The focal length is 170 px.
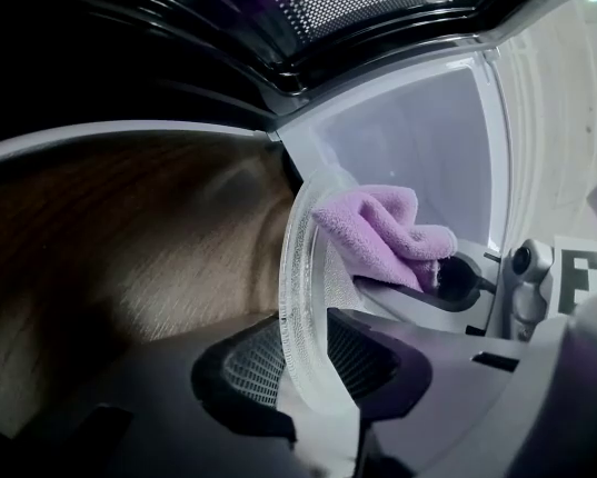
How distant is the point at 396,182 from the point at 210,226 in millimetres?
440

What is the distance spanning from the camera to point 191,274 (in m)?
0.07

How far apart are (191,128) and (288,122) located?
9.6cm

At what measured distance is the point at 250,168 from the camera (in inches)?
5.44

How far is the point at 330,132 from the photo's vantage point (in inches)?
13.48

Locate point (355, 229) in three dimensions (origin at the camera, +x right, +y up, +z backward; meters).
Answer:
(0.032, 0.005, -0.091)

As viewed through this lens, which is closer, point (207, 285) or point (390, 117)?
point (207, 285)

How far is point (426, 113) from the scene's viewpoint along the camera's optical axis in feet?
0.72

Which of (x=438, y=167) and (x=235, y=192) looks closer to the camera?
(x=235, y=192)

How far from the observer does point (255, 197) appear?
0.13 metres

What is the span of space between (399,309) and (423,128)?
36.9 centimetres

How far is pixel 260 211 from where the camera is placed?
0.447ft

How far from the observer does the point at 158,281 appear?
5.9 centimetres

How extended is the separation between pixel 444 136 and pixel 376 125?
159 mm

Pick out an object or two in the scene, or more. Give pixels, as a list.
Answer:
- round clear glass turntable plate (298,262)

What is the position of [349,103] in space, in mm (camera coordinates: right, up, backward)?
(45, 123, -121)

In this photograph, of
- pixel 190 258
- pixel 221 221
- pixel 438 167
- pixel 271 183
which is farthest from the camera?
pixel 438 167

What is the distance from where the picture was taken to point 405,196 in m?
0.11
